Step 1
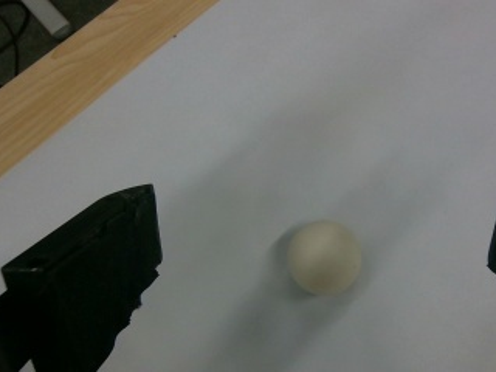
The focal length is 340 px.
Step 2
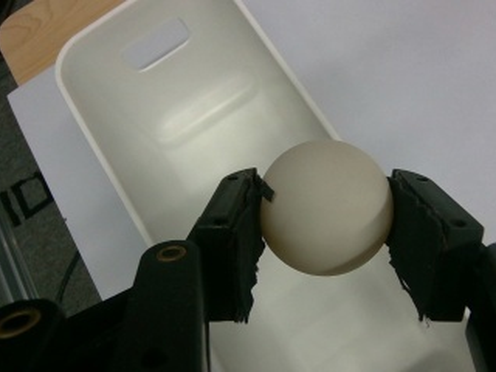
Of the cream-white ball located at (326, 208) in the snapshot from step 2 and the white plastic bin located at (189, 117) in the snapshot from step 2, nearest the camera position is the cream-white ball.
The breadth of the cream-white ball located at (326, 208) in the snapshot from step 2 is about 1.5 in.
